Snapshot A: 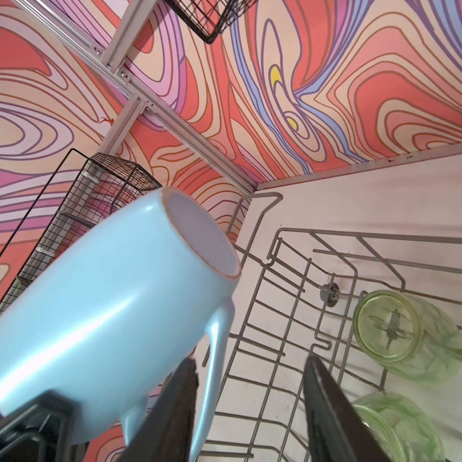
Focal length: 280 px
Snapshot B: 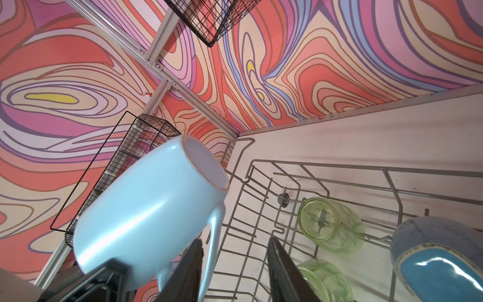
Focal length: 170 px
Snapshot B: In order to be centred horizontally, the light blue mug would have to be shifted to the right.
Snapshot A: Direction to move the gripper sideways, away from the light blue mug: right.
